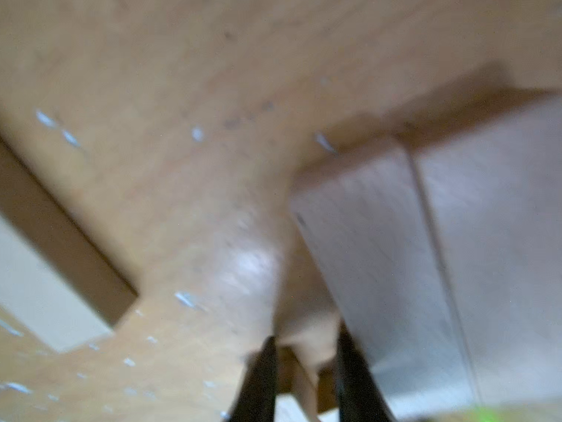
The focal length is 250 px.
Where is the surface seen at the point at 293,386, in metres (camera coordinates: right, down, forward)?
(0.005, 0.058, 0.089)

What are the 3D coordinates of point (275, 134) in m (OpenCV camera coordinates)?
(-0.001, -0.018, 0.063)

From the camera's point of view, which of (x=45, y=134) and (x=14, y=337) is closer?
(x=45, y=134)

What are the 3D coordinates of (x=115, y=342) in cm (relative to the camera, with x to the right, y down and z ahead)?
(-6.8, 5.0, 10.8)

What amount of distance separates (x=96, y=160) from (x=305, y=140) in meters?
0.060

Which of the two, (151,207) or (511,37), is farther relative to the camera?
(151,207)

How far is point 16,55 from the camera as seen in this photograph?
0.066 m

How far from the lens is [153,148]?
71 millimetres

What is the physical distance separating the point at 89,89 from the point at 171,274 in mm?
54

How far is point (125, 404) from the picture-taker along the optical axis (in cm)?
12.9

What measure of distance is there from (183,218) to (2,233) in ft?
0.151

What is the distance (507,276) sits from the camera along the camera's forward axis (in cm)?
5.9

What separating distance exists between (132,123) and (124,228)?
32 millimetres

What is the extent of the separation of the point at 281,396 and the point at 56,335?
0.079m

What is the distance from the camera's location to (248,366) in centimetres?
10.2

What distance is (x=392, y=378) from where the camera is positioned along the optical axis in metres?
0.077

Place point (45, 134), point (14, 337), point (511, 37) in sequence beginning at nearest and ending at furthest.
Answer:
point (511, 37)
point (45, 134)
point (14, 337)

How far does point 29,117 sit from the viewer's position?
0.239 feet

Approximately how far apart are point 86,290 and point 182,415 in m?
0.083

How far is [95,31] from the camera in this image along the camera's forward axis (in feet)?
0.201

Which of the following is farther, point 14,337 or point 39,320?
point 14,337

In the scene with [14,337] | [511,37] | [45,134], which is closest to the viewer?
[511,37]

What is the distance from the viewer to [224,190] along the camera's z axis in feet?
0.236
